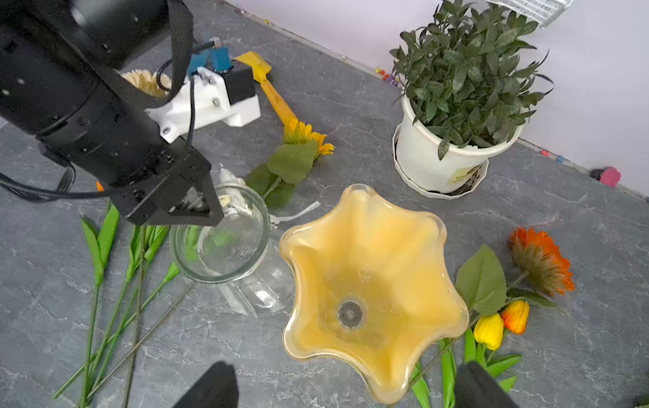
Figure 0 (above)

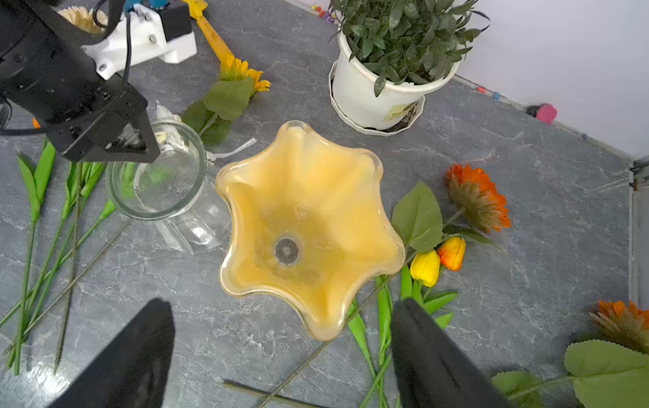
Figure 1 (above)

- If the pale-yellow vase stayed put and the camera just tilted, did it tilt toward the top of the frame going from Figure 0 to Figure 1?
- no
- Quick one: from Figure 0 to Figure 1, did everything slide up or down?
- up
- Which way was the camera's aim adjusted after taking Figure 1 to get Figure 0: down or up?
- up
